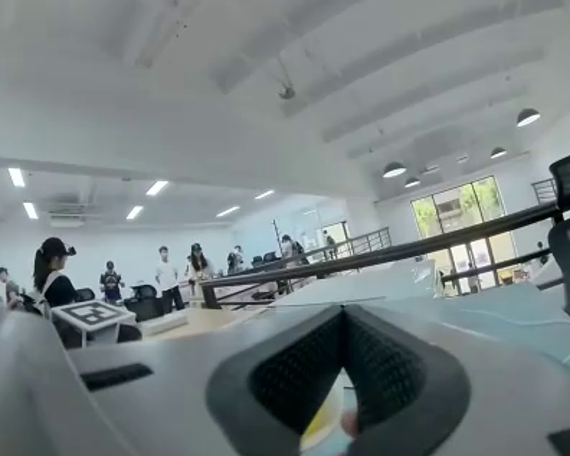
Taking depth into account, pixel 505,301 and pixel 403,294 are 2 ft apart.
From the viewpoint of this photo, pixel 256,233 is 19 ft away.
Taking depth into account, pixel 239,169 and pixel 225,17 are 6 ft apart.
For pixel 505,301 versus pixel 503,134, closer to the camera is pixel 505,301.
Measured in 3D, the distance from pixel 256,233 to pixel 503,134 is 24 ft.
Measured from the camera, pixel 225,17 is 6 ft away.
